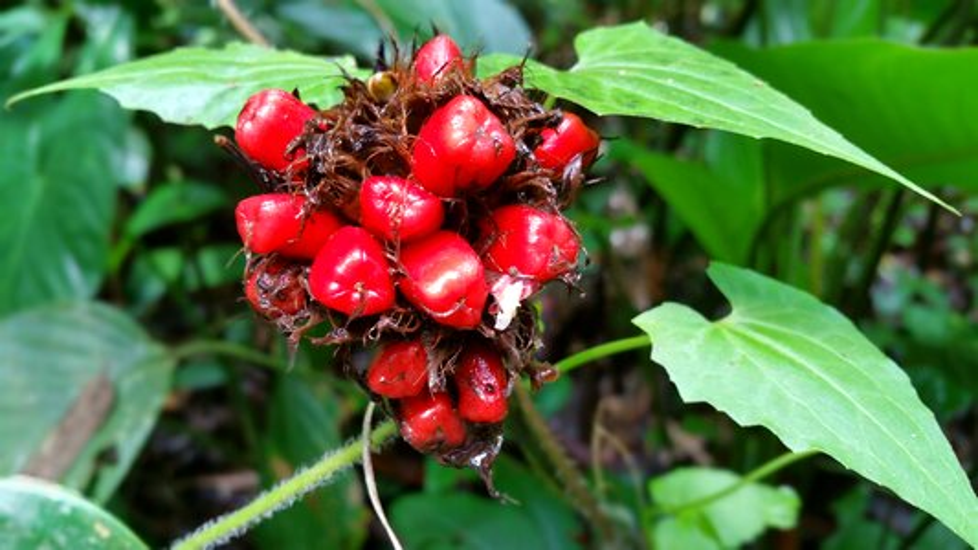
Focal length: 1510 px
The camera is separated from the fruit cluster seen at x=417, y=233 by 164 mm.
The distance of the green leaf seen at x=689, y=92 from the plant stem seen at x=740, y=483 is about 80 mm.
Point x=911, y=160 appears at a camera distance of 248 mm.
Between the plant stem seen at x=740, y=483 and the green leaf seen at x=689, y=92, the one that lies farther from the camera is the plant stem.
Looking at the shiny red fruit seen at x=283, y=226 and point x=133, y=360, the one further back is point x=133, y=360.
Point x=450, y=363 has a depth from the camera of 168 mm.
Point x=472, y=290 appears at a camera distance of 161 mm.
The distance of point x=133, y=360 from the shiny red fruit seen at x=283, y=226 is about 140 mm.
